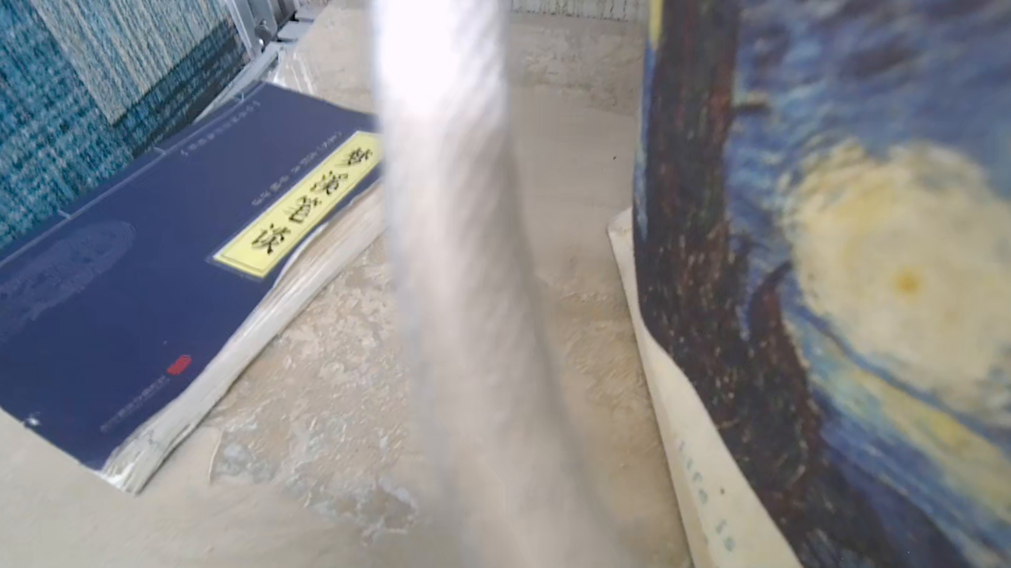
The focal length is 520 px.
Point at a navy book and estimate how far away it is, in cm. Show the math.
Position in the image: (118, 284)
Edge pixels: (8, 414), (310, 93)
Span in pixels = √((310 - 8)² + (414 - 93)²) = 441 px
Real span ≈ 18.9 cm
Depth = focal length · real span / span in pixels = 520 · 18.9 / 441 = 22.3 cm
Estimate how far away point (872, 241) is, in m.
0.065
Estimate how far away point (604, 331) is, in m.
0.211
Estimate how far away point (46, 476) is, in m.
0.173
